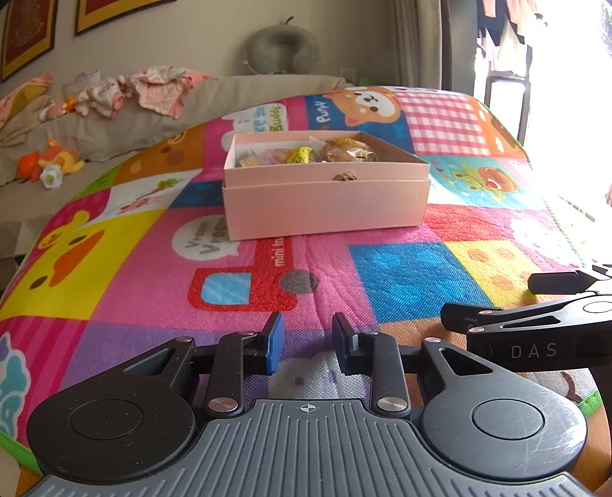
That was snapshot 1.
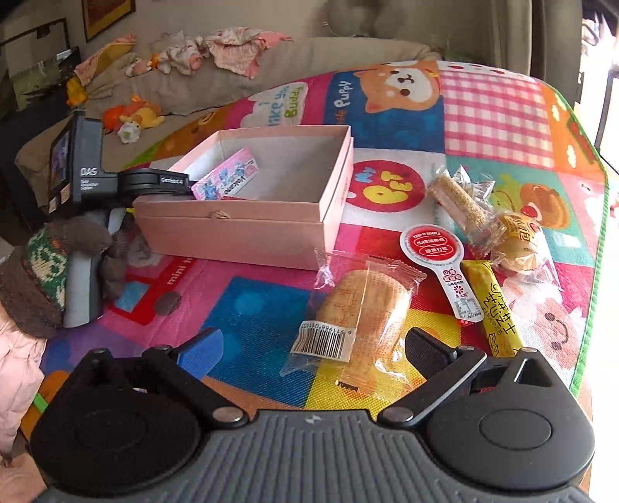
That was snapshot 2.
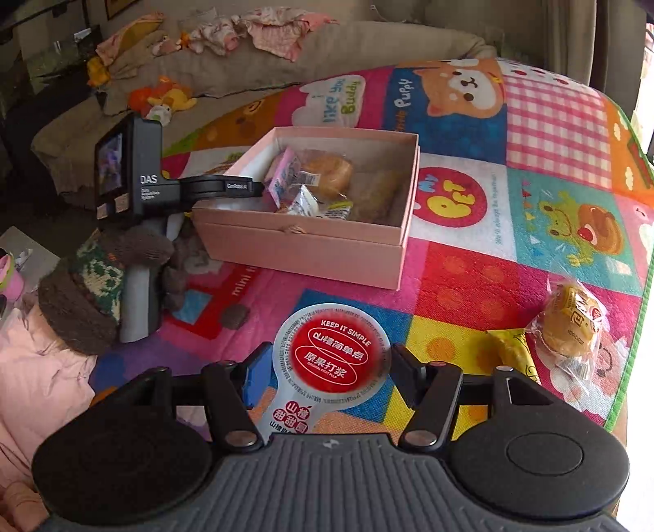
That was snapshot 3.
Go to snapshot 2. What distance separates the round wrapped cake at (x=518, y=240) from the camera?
Roughly 8.3 in
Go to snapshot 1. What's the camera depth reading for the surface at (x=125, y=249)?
Roughly 9.3 in
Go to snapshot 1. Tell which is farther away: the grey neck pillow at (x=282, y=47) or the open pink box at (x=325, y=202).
The grey neck pillow
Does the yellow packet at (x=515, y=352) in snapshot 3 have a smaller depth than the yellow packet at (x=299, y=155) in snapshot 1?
Yes
